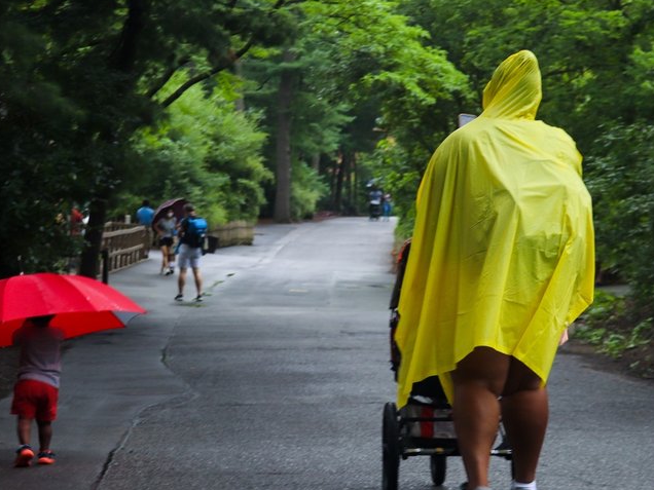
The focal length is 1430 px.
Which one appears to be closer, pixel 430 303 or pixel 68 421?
pixel 430 303

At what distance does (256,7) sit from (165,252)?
38.5 feet

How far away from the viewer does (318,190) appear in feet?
253

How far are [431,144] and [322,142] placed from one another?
34881 mm

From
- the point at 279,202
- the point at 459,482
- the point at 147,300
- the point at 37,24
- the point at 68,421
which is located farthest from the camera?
the point at 279,202

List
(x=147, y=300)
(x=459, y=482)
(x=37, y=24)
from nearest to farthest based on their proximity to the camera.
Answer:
(x=459, y=482) < (x=37, y=24) < (x=147, y=300)

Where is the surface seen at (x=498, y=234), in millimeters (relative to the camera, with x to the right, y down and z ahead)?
(745, -46, 6265)

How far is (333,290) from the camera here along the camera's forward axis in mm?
30501

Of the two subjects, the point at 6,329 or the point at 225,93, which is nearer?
the point at 6,329

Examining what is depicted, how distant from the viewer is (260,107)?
70.3 m

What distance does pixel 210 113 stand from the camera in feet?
165

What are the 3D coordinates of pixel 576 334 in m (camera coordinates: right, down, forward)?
(3.36, 1.20, 19.49)

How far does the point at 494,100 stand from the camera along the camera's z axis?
674 cm

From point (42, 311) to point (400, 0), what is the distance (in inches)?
895

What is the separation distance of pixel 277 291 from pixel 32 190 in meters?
12.2

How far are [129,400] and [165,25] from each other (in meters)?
8.32

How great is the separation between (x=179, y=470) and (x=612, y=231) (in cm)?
972

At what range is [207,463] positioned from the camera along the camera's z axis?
878 centimetres

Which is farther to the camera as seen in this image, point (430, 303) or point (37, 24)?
point (37, 24)

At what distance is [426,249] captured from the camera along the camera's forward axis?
662cm

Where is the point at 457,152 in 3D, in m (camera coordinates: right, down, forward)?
(0.59, -0.42, 6.46)

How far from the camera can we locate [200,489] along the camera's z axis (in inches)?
307

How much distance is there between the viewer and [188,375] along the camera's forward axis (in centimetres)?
1477
